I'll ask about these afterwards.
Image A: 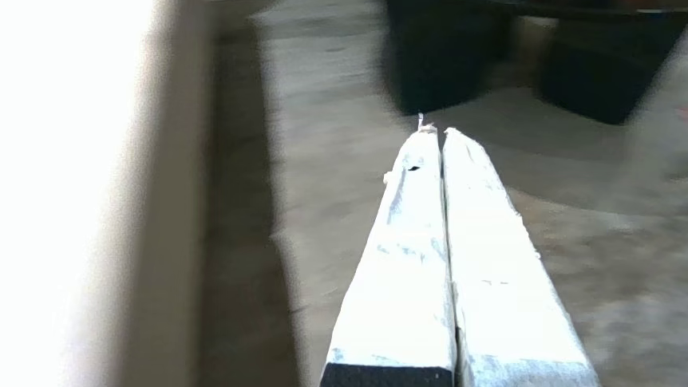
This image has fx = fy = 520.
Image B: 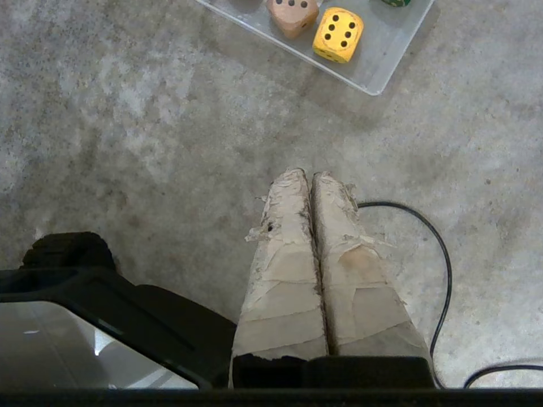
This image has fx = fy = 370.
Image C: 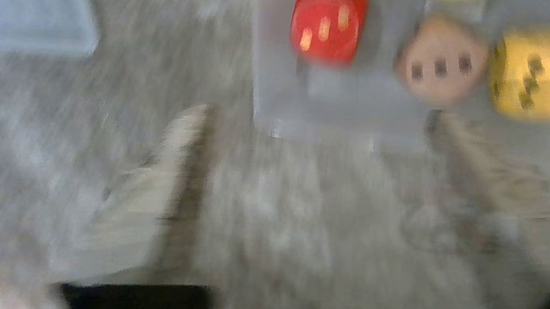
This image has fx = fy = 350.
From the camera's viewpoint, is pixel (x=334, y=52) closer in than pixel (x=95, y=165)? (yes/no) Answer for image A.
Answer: no
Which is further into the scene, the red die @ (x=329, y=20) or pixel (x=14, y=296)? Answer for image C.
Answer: pixel (x=14, y=296)
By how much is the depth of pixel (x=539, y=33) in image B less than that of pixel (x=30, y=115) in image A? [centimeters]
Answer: 7.6 centimeters
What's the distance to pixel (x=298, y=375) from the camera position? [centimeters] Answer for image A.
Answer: 79.3 centimeters
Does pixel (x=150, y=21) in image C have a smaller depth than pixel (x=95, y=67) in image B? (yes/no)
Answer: yes
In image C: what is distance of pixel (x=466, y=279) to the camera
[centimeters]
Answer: 37.2 centimeters
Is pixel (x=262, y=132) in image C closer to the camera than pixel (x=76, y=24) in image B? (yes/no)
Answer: yes
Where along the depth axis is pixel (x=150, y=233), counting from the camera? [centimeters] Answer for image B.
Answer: 56.0 centimeters
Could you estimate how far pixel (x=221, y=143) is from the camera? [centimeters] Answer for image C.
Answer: 39.6 centimeters
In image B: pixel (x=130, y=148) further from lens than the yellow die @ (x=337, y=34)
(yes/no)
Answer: yes
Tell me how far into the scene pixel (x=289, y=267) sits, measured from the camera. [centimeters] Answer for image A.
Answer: 93.4 centimeters
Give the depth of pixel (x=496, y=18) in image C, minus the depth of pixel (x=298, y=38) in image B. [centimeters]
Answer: -23.1 centimeters
